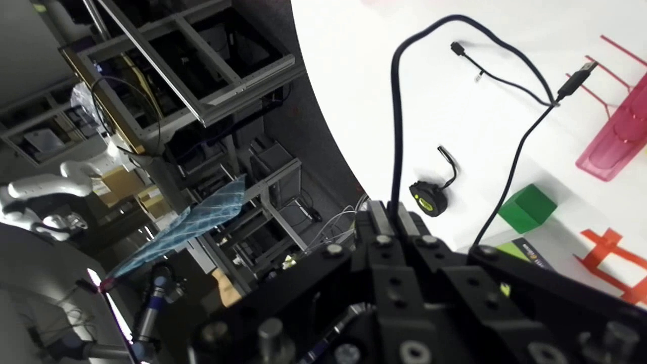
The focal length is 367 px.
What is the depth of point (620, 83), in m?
0.409
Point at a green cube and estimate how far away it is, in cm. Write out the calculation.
Pixel: (527, 209)
Opposite edges: (511, 226), (544, 193)
Size in pixels = sqrt((544 - 511)^2 + (226 - 193)^2) = 47 px
True size: about 7.2 cm
Depth = focal length * true size / size in pixels = 367 * 7.2 / 47 = 56.2 cm
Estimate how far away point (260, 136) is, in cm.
520.2
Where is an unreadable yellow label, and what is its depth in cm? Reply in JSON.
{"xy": [425, 203], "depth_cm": 82.2}
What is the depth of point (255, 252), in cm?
566.6
